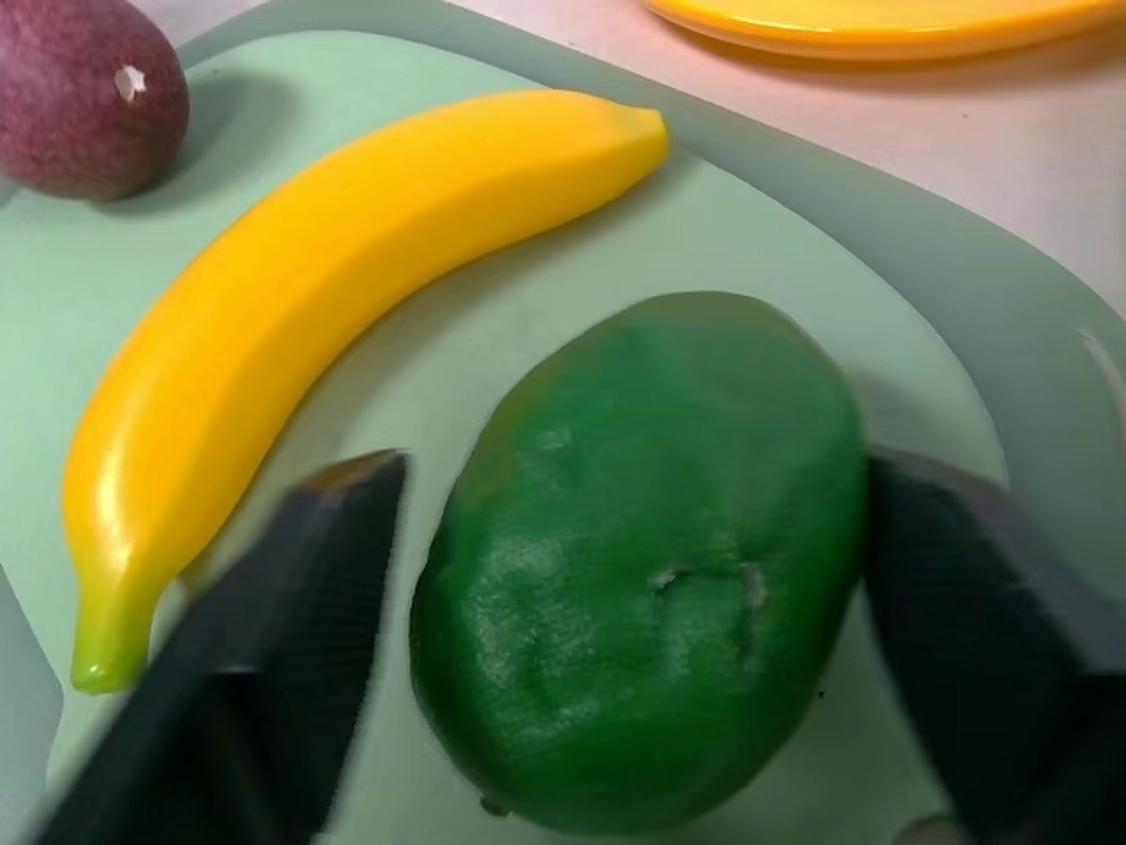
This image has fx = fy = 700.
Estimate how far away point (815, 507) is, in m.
0.08
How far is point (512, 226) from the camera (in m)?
0.15
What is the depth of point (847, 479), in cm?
8.4
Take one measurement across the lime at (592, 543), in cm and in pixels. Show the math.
Actual size: about 4.9 cm
Edge pixels: (450, 493), (838, 630)
Apparent size = sqrt((838 - 450)^2 + (630 - 493)^2) = 411 px
